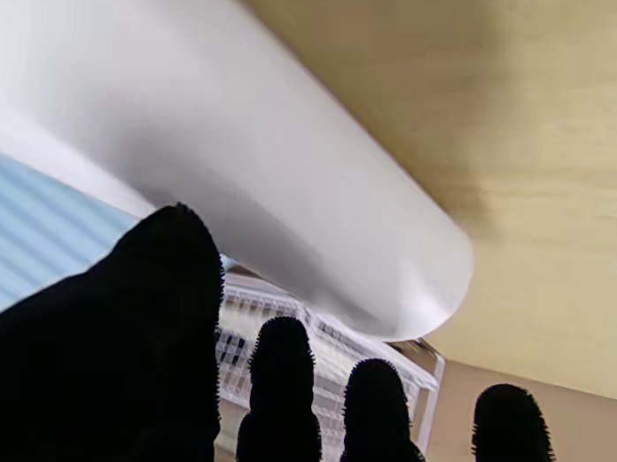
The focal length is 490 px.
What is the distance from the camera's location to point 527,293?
0.22m

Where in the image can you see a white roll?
(227, 122)

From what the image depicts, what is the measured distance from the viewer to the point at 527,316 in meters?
0.25

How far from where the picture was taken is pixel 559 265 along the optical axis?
0.19 m

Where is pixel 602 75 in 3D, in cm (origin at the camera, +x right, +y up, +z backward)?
(5.7, 3.0, -10.8)

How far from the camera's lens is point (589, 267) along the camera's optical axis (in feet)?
0.60

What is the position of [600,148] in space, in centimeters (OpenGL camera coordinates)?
(6.8, 1.9, -12.8)

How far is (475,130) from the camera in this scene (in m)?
0.13

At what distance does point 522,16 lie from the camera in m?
0.10

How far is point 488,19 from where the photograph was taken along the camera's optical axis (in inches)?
4.05

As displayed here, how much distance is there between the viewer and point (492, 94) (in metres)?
0.12
